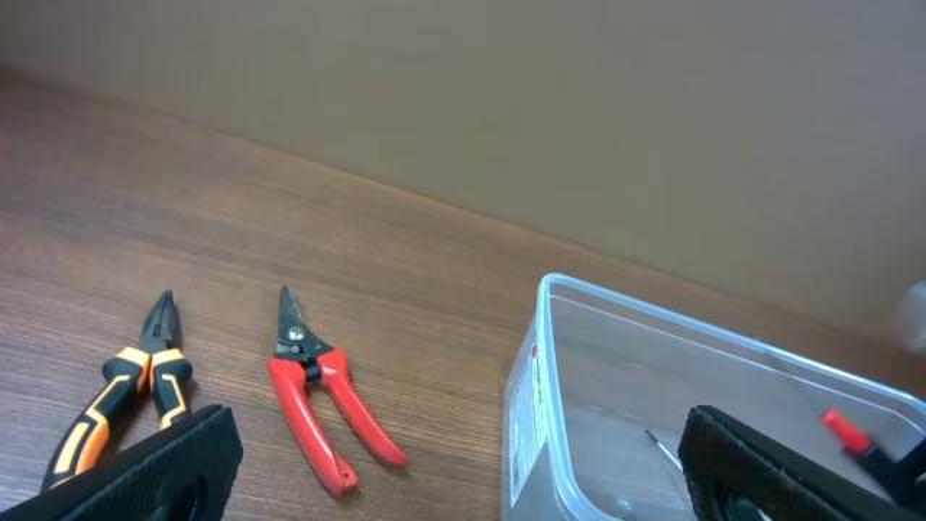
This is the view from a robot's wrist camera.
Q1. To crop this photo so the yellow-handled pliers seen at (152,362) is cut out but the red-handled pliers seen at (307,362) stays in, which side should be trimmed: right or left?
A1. left

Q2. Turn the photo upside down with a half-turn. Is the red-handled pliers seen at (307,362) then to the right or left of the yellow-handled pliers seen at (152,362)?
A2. left

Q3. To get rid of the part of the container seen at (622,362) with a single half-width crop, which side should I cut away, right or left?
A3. right

